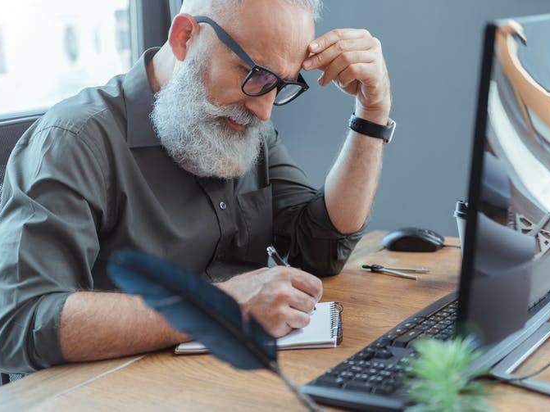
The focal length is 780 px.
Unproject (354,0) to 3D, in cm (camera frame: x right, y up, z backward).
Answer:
(30, 79, -297)

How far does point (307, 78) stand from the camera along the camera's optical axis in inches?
121

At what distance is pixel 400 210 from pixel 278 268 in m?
1.82

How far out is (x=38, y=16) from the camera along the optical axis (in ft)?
8.20

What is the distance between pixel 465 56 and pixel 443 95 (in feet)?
0.53

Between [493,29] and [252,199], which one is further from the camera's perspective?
[252,199]

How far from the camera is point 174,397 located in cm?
103

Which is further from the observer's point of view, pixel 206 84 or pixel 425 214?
pixel 425 214

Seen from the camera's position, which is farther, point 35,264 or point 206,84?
point 206,84

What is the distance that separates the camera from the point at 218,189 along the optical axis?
1.66m

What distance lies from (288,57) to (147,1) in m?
1.48

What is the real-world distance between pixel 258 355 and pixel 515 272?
0.33m

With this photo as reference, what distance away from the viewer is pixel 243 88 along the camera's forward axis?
150cm

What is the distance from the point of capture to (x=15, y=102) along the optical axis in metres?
2.43

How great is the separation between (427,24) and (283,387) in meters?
2.10

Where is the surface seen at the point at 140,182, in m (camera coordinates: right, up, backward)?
(-0.26, 0.05, -1.52)

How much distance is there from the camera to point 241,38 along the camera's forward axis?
4.85 ft

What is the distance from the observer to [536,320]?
1.24 metres

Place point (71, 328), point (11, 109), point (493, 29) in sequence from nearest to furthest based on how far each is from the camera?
point (493, 29) < point (71, 328) < point (11, 109)

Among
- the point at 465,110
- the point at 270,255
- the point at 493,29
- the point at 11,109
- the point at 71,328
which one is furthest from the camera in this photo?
the point at 465,110

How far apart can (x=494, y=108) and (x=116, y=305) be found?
69cm

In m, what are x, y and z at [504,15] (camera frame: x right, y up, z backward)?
(0.81, 0.67, -2.73)

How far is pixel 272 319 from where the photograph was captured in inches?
48.0
